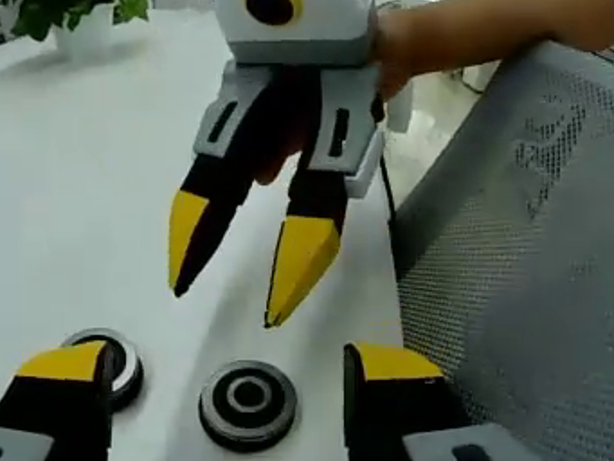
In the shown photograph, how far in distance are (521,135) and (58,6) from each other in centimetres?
82.4

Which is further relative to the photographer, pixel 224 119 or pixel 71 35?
pixel 71 35

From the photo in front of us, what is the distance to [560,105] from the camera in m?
0.196

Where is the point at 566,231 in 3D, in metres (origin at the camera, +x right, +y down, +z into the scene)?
(0.142, 0.006, 0.172)

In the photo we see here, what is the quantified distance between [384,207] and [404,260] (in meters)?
0.063

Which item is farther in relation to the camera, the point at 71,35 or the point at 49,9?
the point at 71,35

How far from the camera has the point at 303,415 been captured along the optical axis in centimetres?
17.2

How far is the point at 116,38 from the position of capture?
894 mm

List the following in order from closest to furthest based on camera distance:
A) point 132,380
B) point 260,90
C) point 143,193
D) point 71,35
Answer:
1. point 132,380
2. point 260,90
3. point 143,193
4. point 71,35

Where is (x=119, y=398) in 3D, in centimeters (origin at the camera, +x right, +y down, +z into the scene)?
(-8.3, 8.3, 15.1)

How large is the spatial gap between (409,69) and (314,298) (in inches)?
6.54

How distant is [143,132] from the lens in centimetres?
39.6

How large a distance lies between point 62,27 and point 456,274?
0.828 meters

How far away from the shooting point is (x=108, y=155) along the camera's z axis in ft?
1.134

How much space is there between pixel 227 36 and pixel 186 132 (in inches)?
10.21

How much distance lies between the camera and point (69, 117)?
411mm

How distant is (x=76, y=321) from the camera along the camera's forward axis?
0.618ft

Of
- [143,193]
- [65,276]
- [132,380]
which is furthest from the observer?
[143,193]

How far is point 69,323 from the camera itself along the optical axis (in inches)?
7.30

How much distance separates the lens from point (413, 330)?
23.7 centimetres

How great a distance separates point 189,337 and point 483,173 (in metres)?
0.216

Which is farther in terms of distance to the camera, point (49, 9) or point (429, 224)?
point (49, 9)

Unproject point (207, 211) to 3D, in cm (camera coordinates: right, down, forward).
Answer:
(-4.5, -0.8, 17.0)
